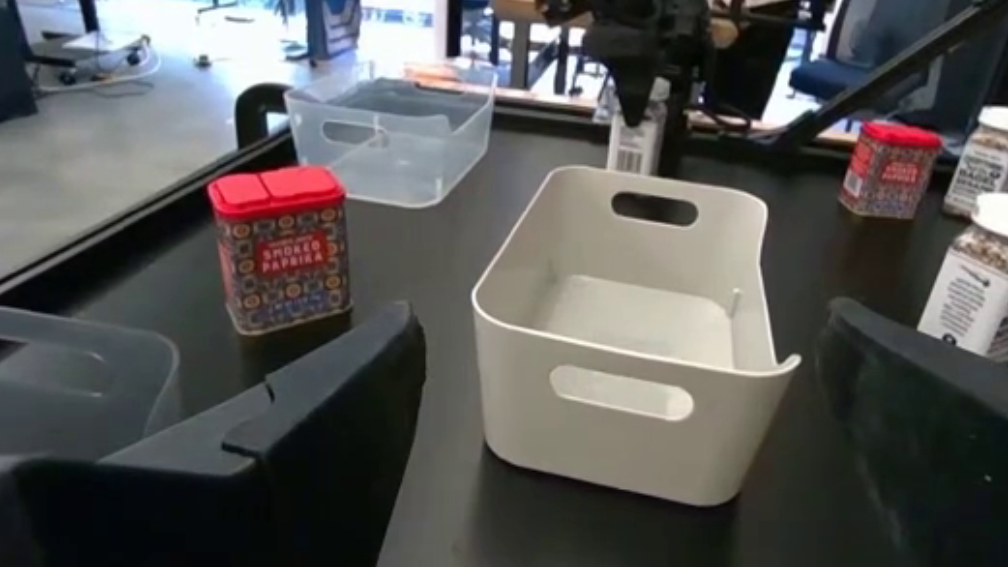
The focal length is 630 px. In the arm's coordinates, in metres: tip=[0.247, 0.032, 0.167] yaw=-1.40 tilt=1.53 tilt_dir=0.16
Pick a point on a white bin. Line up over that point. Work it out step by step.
White bin: at (662, 341)
Where the gripper would land: below the image
Offset right in the image: about 0.071 m
Offset up in the image: about 0.265 m
Image right, in the arm's axes = (cos(yaw), sin(yaw)) = (cos(-1.40), sin(-1.40)) = (0.170, -0.985)
Image up, in the arm's axes = (-sin(yaw), cos(yaw)) = (0.985, 0.170)
Move = offset right * image right + offset up * image up = 0.071 * (0.170, -0.985) + 0.265 * (0.985, 0.170) = (0.273, -0.025) m
Goal = tip + move = (0.247, 0.032) + (0.273, -0.025) = (0.520, 0.007) m
Distance to move = sqrt(0.273^2 + (-0.025)^2) = 0.274 m
Lined up already (within 0.02 m)? 0.274 >= 0.02, so no
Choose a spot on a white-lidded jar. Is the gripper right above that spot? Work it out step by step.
White-lidded jar: at (997, 268)
Where the gripper would land: below the image
Offset right in the image: about 0.255 m
Offset up in the image: about 0.236 m
Image right, in the arm's axes = (cos(yaw), sin(yaw)) = (cos(-1.40), sin(-1.40)) = (0.170, -0.985)
Image up, in the arm's axes = (-sin(yaw), cos(yaw)) = (0.985, 0.170)
Move = offset right * image right + offset up * image up = 0.255 * (0.170, -0.985) + 0.236 * (0.985, 0.170) = (0.276, -0.211) m
Goal = tip + move = (0.247, 0.032) + (0.276, -0.211) = (0.523, -0.179) m
Distance to move = sqrt(0.276^2 + (-0.211)^2) = 0.347 m
Lined up (within 0.02 m)? 0.347 >= 0.02, so no
